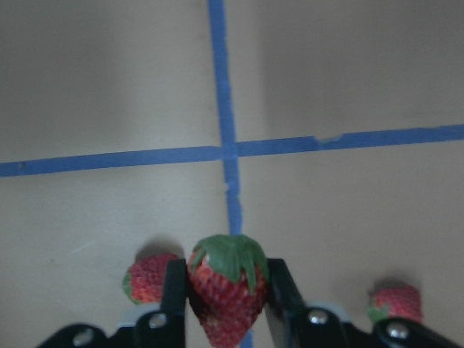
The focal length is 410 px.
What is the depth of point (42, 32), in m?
0.251
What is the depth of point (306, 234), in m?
0.269
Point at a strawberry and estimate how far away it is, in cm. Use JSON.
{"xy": [143, 281], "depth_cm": 25.5}
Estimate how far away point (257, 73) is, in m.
0.248
